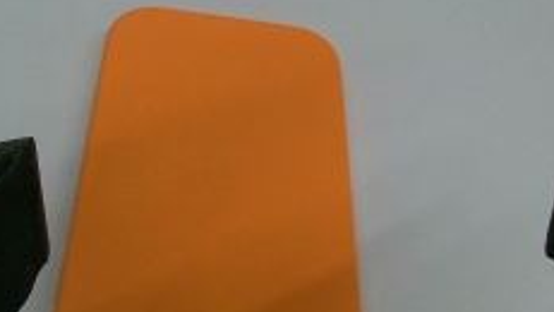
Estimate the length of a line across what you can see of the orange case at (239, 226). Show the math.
Real size ≈ 7.4 cm
Edges: (73, 226), (351, 226)
Size in pixels = 351 - 73 = 278 px
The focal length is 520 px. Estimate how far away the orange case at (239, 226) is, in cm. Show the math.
Distance = focal length * real size / size in pixels = 520 * 7.4 / 278 = 13.8 cm
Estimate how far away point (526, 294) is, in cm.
15.9
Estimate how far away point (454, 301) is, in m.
0.153
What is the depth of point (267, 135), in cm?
15.4
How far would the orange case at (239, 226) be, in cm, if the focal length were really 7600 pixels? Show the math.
Distance = focal length * real size / size in pixels = 7600 * 7.4 / 278 = 202.3 cm
